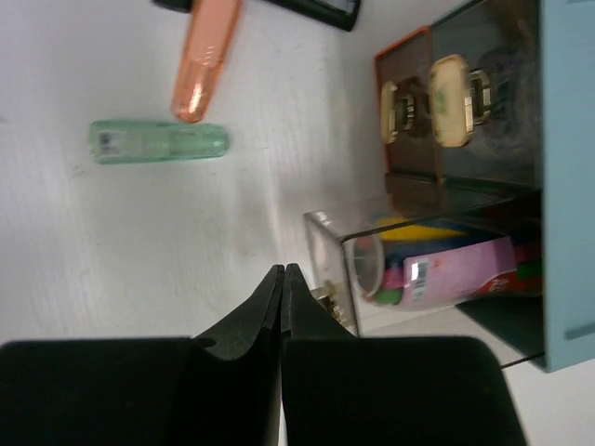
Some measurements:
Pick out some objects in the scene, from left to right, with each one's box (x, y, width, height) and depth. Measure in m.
green plastic tube: [88, 120, 142, 44]; 0.227 m
orange plastic tube: [171, 0, 71, 123]; 0.224 m
clear plastic box: [305, 180, 237, 164]; 0.161 m

